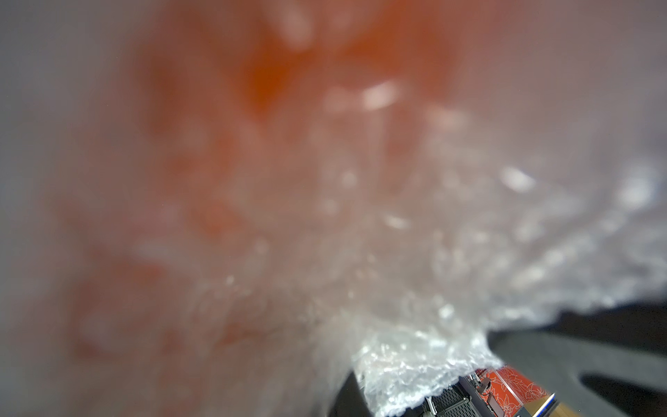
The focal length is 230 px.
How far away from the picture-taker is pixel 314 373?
0.066m

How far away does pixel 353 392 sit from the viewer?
0.204ft

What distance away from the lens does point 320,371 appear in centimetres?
6.5

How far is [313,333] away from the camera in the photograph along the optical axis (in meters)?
0.069

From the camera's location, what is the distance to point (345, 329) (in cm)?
7.3
